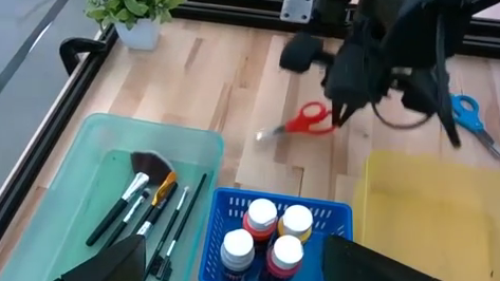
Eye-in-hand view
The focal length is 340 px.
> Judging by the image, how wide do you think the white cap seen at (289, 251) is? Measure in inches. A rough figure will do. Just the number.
1
